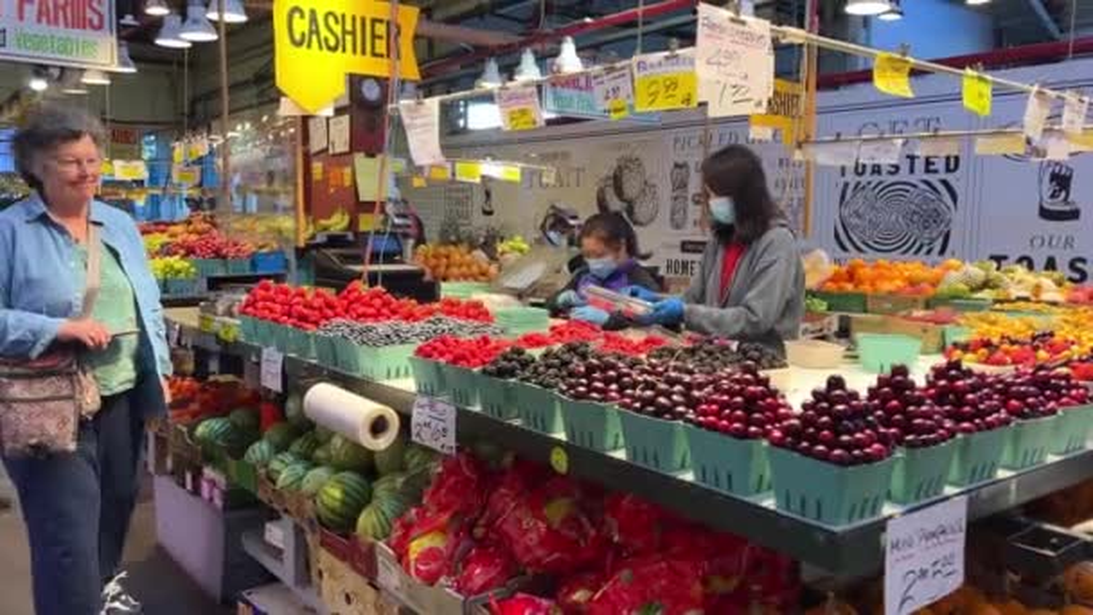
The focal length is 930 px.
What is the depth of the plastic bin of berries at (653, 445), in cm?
172.7
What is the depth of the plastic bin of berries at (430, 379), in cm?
239.6
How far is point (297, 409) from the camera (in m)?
3.680
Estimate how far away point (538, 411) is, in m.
2.022
